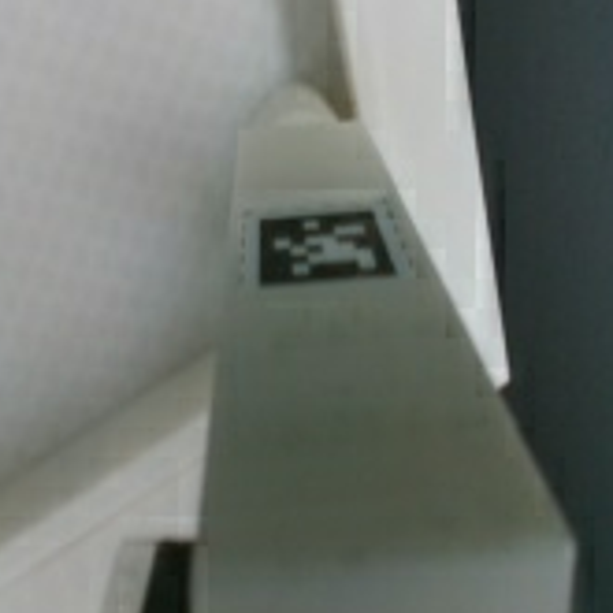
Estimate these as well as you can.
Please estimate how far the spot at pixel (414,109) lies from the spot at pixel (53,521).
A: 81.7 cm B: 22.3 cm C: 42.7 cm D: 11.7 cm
D

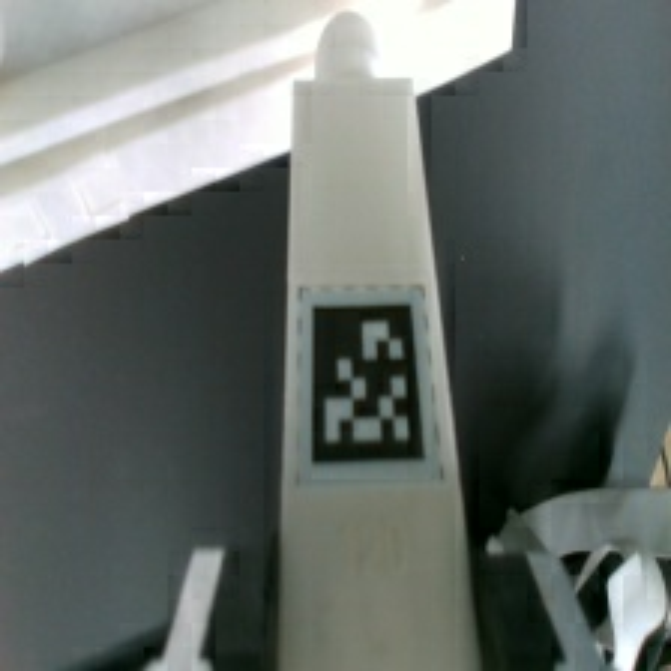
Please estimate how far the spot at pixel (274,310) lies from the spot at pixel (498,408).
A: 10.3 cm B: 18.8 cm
B

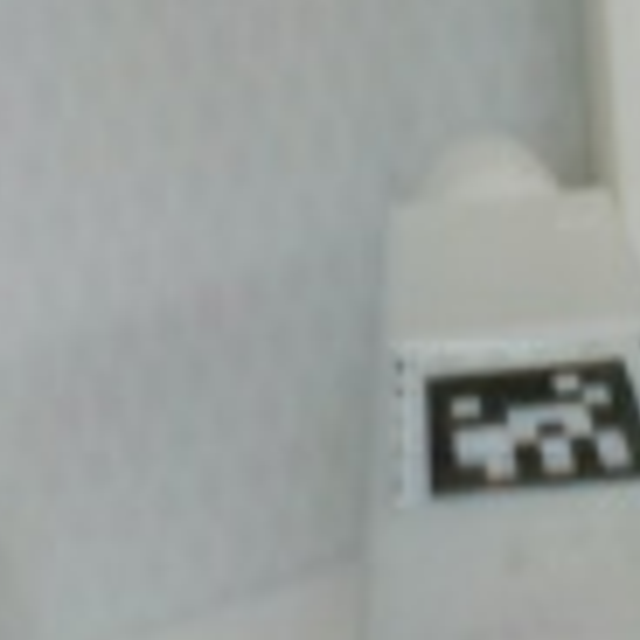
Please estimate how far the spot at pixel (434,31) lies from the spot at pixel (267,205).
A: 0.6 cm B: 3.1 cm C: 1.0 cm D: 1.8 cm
B

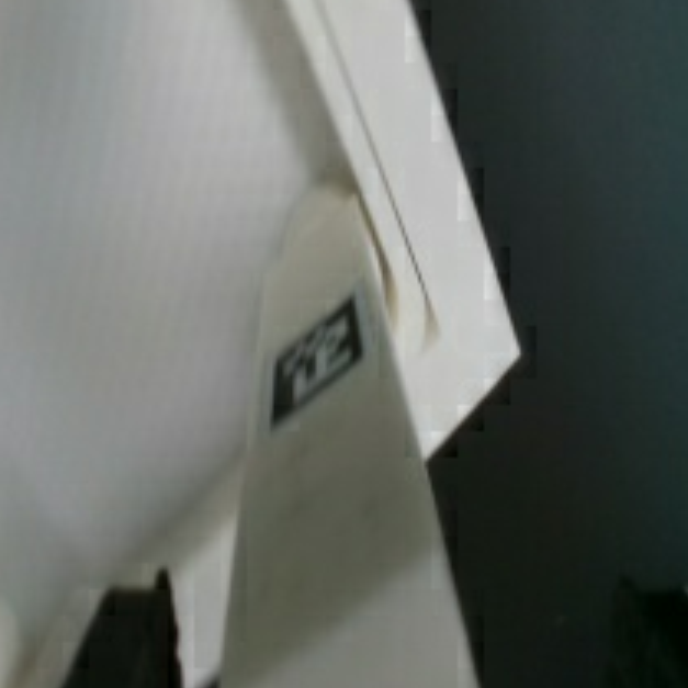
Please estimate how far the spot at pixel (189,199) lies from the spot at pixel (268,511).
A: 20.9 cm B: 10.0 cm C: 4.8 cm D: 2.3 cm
B

